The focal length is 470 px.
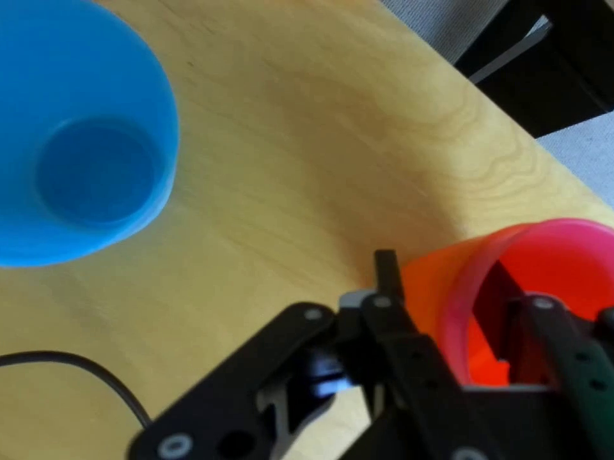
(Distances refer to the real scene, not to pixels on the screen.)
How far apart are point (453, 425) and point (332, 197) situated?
164mm

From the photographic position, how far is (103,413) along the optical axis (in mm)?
207

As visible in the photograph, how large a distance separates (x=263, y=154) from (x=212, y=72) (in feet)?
0.144

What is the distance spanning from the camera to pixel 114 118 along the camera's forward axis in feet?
0.694

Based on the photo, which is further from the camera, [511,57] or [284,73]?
[511,57]

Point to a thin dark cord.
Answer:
[33,357]

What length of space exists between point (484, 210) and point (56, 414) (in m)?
0.220

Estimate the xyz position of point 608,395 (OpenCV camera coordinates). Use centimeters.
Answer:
(5.4, 3.0, 8.0)

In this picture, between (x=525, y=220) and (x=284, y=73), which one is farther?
(x=525, y=220)

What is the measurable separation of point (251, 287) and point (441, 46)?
100.2 centimetres

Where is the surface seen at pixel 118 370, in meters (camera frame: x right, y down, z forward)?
(-0.080, 0.061, 0.209)

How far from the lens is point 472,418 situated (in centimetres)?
7.4

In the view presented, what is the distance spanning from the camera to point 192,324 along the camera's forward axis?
0.216 m

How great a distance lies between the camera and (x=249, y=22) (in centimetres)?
22.8

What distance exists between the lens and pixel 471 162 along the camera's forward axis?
244 millimetres

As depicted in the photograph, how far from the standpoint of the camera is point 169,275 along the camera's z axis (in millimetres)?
215

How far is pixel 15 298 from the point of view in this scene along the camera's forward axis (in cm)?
20.4
